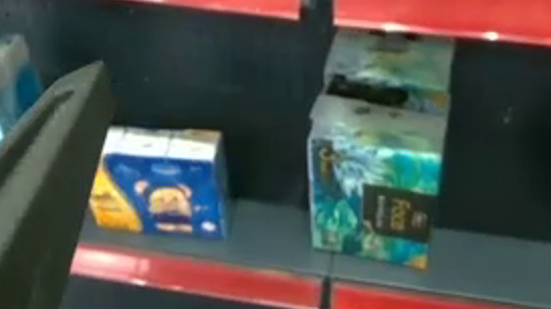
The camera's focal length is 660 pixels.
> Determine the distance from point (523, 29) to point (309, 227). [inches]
roughly 16.0 inches
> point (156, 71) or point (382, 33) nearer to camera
point (382, 33)
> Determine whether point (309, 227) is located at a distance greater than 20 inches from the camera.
yep
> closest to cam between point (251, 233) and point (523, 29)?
point (523, 29)
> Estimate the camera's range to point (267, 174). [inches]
roughly 33.5 inches
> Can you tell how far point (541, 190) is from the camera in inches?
roughly 32.2 inches
